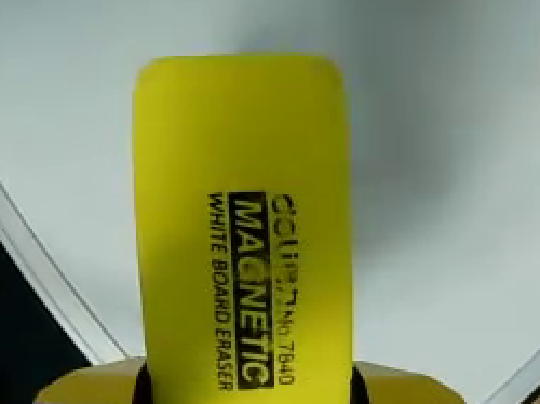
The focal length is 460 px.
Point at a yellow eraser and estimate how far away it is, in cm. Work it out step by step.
Pixel: (243, 143)
Edges: (142, 279), (351, 272)
Size in the image = sqrt((351 - 142)^2 + (279 - 272)^2) = 209 px
True size: about 4.3 cm
Depth = focal length * true size / size in the image = 460 * 4.3 / 209 = 9.5 cm
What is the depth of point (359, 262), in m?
0.189
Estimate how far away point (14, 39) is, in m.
0.204
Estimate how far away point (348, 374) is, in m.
0.088
